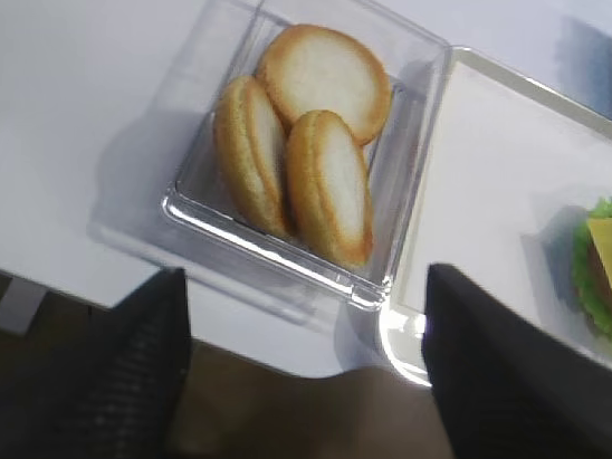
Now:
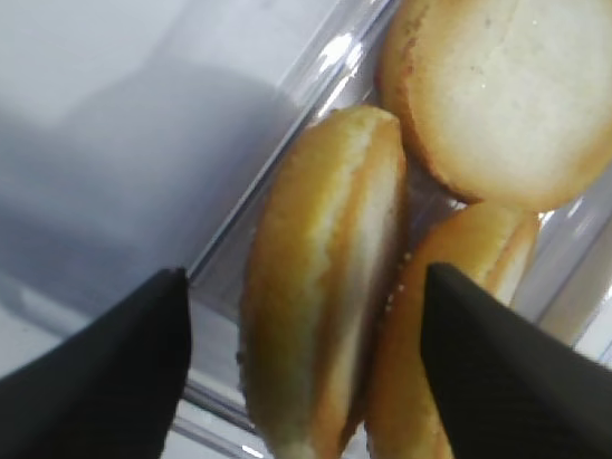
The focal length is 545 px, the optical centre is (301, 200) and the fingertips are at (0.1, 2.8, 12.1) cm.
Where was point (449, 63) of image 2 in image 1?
[285, 80]
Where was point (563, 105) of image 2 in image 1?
[348, 94]
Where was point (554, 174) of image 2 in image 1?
[358, 123]
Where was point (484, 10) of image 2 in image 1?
[293, 60]
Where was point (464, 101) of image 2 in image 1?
[299, 96]
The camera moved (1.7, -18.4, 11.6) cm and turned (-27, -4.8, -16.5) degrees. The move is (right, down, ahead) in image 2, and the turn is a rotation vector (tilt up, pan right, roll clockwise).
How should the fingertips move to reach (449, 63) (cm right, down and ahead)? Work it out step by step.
In image 1: (285, 80)
Lens distortion: small
Corrected for the turn = (285, 80) rotated by (27, 4.8, 16.5) degrees = (421, -237)
Shift in y = -237 - 63 = -300 px
Pixels from centre = -237 - 200 = -437 px
Depth = (focal length * move down - pixels from centre * move ahead) / shift = (545 * (-18.4) - (-437) * 11.6) / (-300) = (-10028 - (-5069.2)) / (-300) = -4958.8 / (-300) = 16.5 cm
Right of the camera = (x - centre x) * depth / focal length = (449 - 301) * 16.5 / 545 = 4.5 cm
Down from the camera = (y - centre y) * depth / focal length = (63 - 200) * 16.5 / 545 = -4.1 cm
Offset = (right, down, depth) - fingertips = (4.5, -4.1, 16.5) - (0.1, 2.8, 12.1) = (4.4, -6.9, 4.4) cm
Is that point where the fingertips would close? no
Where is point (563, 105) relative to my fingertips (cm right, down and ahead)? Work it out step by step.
In image 1: (348, 94)
Lens distortion: small
Corrected for the turn = (348, 94) rotated by (27, 4.8, 16.5) degrees = (490, -193)
Shift in y = -193 - 105 = -298 px
Pixels from centre = -193 - 200 = -393 px
Depth = (focal length * move down - pixels from centre * move ahead) / shift = (545 * (-18.4) - (-393) * 11.6) / (-298) = (-10028 - (-4558.8)) / (-298) = -5469.2 / (-298) = 18.4 cm
Right of the camera = (x - centre x) * depth / focal length = (563 - 301) * 18.4 / 545 = 8.8 cm
Down from the camera = (y - centre y) * depth / focal length = (105 - 200) * 18.4 / 545 = -3.2 cm
Offset = (right, down, depth) - fingertips = (8.8, -3.2, 18.4) - (0.1, 2.8, 12.1) = (8.7, -6.0, 6.3) cm
Is that point where the fingertips would close? no
